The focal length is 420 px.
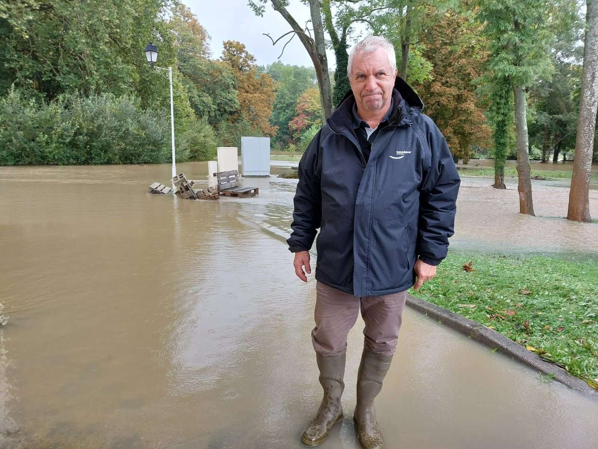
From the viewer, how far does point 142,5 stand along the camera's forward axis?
85.2ft

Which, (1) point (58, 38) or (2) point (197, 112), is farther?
(2) point (197, 112)

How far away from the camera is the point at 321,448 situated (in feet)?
7.69

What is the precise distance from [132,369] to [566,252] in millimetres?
7167

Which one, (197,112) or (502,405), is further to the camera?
(197,112)

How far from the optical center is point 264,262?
6.02 meters

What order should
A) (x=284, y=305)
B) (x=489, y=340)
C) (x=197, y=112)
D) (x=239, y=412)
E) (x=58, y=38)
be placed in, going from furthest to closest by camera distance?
(x=197, y=112)
(x=58, y=38)
(x=284, y=305)
(x=489, y=340)
(x=239, y=412)

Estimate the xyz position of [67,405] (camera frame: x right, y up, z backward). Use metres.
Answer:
(-1.44, -1.13, -2.63)

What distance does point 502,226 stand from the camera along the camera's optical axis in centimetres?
978

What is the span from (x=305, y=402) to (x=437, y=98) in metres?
29.9

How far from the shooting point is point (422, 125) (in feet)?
7.34

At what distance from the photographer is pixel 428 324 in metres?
3.95

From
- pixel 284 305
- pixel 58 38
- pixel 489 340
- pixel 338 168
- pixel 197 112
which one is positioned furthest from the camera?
pixel 197 112

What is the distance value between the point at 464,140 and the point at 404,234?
32.7 metres

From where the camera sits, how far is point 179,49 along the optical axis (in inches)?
1695

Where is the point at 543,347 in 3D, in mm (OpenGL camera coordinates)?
(1930, -964, -3326)

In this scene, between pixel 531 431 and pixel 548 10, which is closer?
pixel 531 431

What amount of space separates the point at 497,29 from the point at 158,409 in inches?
464

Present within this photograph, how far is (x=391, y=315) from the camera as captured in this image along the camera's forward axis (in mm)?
2316

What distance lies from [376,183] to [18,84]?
28.4 m

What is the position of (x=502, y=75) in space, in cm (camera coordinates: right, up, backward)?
(567, 415, -1173)

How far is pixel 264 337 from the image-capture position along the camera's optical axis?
366 cm

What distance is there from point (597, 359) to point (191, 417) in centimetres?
289
